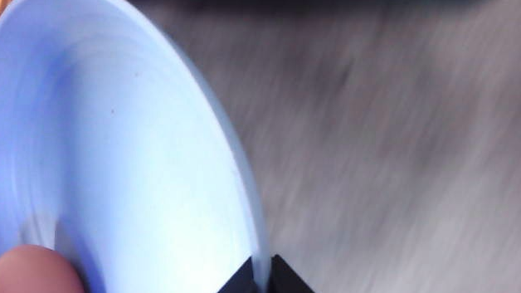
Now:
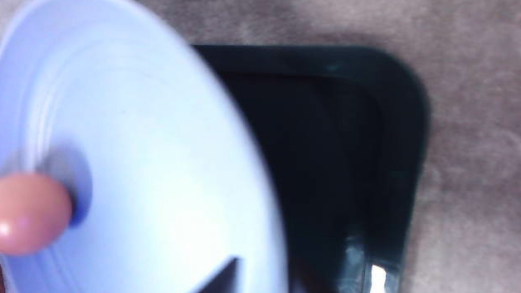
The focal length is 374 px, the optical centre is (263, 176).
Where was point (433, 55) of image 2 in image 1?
out of view
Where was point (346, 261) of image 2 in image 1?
out of view
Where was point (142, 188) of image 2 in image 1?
out of view
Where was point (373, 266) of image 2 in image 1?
out of view
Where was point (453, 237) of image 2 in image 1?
out of view
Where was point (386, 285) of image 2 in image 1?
out of view
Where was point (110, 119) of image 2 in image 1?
out of view
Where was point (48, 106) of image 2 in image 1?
out of view
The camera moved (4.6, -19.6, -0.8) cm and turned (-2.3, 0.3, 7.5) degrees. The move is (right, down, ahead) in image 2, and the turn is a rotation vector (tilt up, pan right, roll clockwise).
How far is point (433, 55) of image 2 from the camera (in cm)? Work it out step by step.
Same point in image 1: out of view, so can't triangulate
Estimated depth ≈ 11.6 cm
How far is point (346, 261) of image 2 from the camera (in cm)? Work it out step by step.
Same point in image 1: out of view, so can't triangulate
Estimated depth ≈ 13.9 cm
